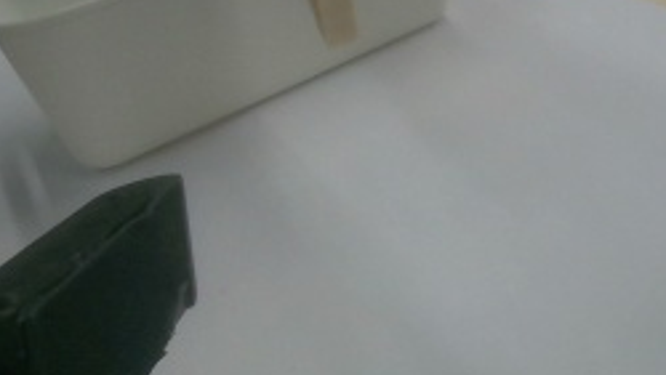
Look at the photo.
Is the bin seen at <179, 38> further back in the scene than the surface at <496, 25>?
No

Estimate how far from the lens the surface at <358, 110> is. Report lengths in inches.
13.6 inches

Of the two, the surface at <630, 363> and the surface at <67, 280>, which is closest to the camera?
The surface at <67, 280>

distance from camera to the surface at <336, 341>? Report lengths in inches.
9.2 inches

